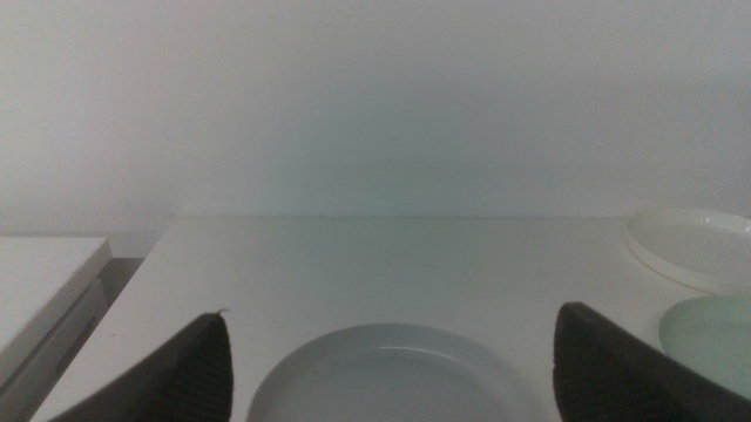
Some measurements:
The side offset from the fingertips to the mint green bowl near column 708, row 338 works out to 26.6 cm to the right.
Depth-wise, along the approach, the light grey bowl near column 393, row 375 lies in front of the fingers by 21.4 cm.
Looking down the gripper's axis, the fingertips are behind the mint green bowl near column 708, row 338 by 26.0 cm.
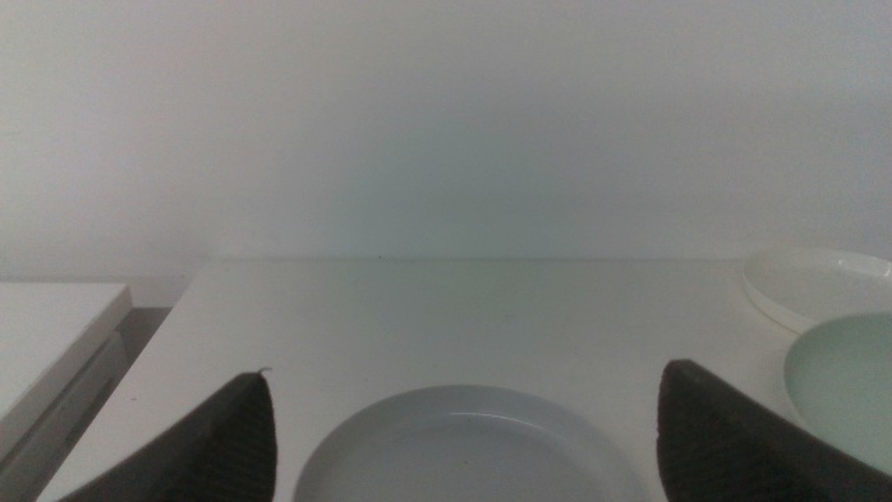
Depth-wise, along the approach, the grey bowl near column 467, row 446 lies in front of the fingers by 21.4 cm.
